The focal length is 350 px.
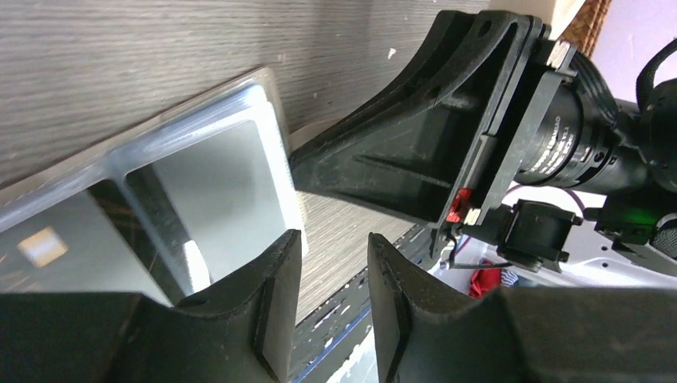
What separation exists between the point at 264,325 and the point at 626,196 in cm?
23.4

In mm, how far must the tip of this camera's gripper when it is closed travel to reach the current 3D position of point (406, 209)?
49

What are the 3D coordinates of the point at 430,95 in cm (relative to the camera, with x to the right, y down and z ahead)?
(4.0, -4.3, 15.0)

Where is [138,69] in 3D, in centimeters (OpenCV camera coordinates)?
(-7.2, -4.5, 12.3)

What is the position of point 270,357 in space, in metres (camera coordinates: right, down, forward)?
(-0.016, 0.038, 0.079)

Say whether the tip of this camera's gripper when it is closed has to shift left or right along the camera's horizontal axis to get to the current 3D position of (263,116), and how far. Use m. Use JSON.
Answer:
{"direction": "left", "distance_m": 0.035}

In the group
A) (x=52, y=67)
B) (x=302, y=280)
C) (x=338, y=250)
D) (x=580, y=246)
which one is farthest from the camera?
(x=580, y=246)

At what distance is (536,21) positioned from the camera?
136mm

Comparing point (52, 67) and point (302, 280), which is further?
point (302, 280)

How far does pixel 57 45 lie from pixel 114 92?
2.0 centimetres

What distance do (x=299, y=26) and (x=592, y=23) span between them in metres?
0.617

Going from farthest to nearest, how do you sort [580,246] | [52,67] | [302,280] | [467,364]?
[580,246]
[302,280]
[52,67]
[467,364]

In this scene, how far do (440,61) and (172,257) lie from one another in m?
0.165

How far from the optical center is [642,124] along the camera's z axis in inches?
6.49

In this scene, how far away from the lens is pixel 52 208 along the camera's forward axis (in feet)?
0.381

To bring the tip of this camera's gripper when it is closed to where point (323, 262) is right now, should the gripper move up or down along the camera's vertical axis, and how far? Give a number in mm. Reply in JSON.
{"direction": "down", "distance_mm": 36}

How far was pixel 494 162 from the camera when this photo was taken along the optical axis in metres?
0.161

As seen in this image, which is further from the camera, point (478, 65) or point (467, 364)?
point (478, 65)

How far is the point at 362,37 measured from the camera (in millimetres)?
216

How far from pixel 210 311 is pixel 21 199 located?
0.293 ft

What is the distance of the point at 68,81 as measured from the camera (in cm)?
10.8

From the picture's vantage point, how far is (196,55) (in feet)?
0.452

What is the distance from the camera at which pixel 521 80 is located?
0.485 feet

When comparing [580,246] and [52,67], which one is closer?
[52,67]

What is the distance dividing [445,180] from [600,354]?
0.459 ft

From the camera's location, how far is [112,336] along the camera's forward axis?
1.22 inches

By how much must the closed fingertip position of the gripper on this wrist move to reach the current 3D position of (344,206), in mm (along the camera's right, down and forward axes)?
(7, -8, 118)
